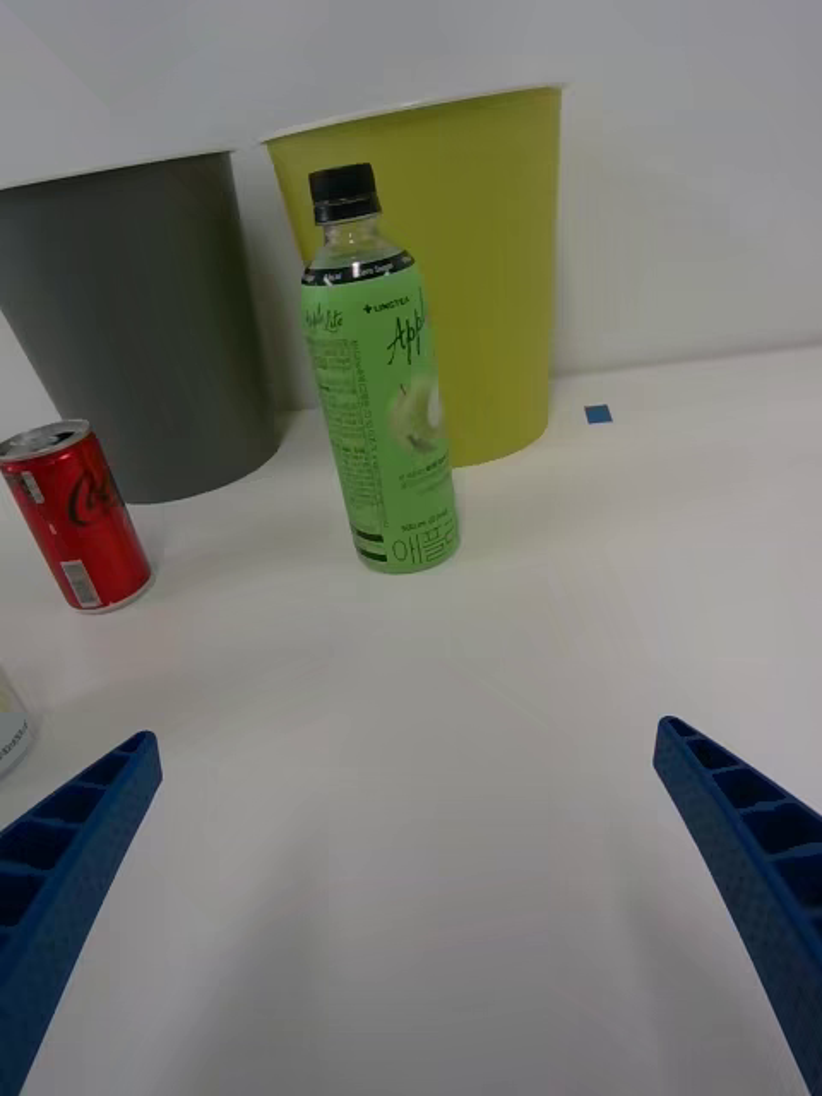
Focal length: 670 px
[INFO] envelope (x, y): Envelope not found.
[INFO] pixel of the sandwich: Not in frame.
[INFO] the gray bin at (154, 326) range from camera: 46.0 centimetres.
